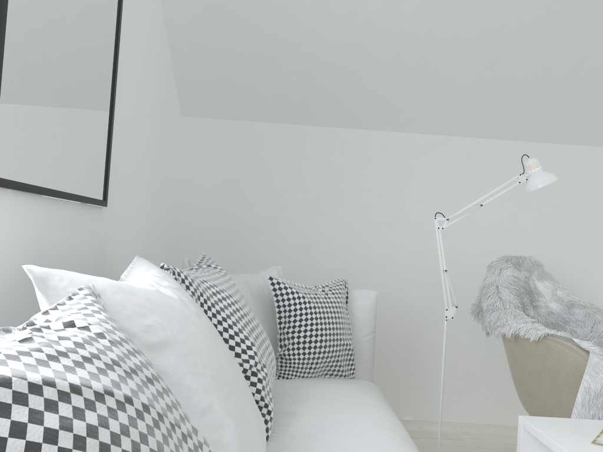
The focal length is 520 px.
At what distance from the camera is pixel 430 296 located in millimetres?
2970

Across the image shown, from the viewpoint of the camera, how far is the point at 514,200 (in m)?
3.00

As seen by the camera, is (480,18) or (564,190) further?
(564,190)

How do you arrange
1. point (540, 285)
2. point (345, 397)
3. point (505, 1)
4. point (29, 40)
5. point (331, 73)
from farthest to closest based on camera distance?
point (331, 73) > point (540, 285) > point (505, 1) > point (345, 397) > point (29, 40)

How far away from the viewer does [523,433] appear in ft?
4.75

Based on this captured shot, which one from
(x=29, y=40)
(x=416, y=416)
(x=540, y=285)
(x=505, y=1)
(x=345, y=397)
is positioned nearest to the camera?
(x=29, y=40)

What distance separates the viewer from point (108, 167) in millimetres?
1773

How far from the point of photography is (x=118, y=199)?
1942 millimetres

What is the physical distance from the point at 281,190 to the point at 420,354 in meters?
1.22

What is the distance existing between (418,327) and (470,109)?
1241 millimetres

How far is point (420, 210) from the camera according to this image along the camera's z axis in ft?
9.78

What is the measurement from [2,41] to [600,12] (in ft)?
7.77

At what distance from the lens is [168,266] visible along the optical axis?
1298 mm

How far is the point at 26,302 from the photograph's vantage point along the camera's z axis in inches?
51.0

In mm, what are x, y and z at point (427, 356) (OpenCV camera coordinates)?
(716, 739, 2959)

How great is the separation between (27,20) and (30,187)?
0.38 metres

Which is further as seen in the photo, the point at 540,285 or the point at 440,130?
the point at 440,130

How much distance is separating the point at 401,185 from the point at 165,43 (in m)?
1.46

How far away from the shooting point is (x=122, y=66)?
74.7 inches

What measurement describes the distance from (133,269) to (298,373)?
910 mm

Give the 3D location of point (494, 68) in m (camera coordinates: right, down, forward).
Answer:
(0.96, -0.78, 2.59)

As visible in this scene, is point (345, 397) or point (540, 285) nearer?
point (345, 397)

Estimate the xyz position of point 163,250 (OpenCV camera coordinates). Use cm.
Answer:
(-72, 13, 273)
